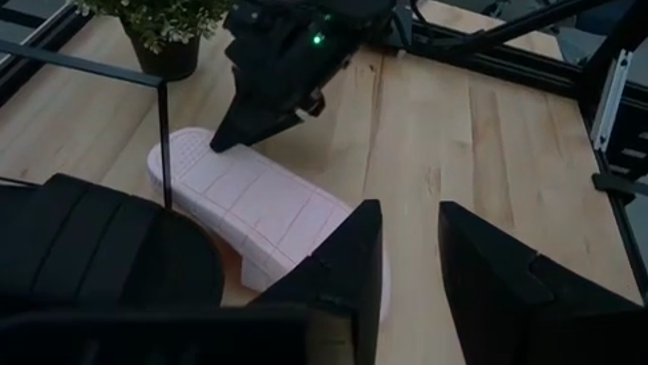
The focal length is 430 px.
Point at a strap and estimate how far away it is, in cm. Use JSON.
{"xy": [137, 214], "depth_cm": 31.7}
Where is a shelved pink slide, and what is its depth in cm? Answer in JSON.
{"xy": [270, 213], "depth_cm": 37.1}
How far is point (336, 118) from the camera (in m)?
0.56
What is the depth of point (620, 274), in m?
0.51
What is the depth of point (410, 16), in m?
0.69
